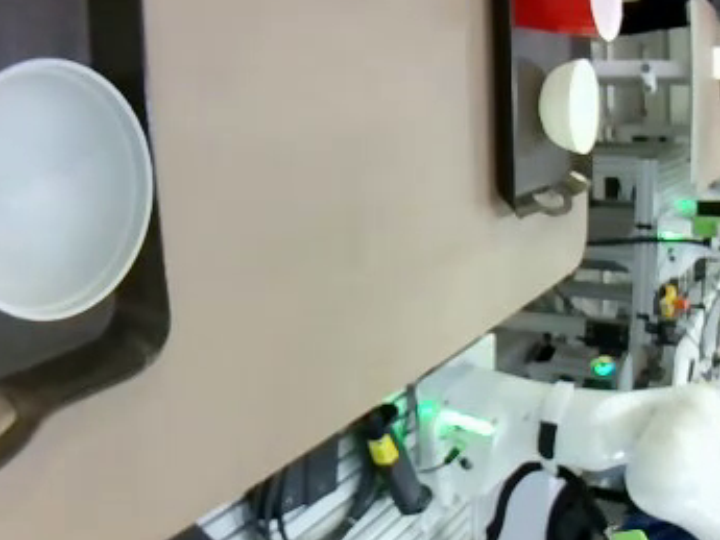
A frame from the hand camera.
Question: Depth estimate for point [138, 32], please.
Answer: The camera depth at point [138, 32] is 37.7 cm.

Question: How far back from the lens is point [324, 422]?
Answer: Point [324, 422] lies at roughly 68.8 cm from the camera.

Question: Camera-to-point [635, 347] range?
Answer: Seen from the camera, point [635, 347] lies at a depth of 406.1 cm.

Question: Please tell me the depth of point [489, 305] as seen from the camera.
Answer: The camera sees point [489, 305] at a depth of 102.3 cm.

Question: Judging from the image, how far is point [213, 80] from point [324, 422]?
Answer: Straight-line distance, point [213, 80] to point [324, 422]: 33.4 cm.

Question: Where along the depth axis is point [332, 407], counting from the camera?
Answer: Relative to the camera, point [332, 407] sits at a depth of 69.4 cm.

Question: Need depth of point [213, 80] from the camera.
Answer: The camera's distance to point [213, 80] comes out to 50.6 cm.

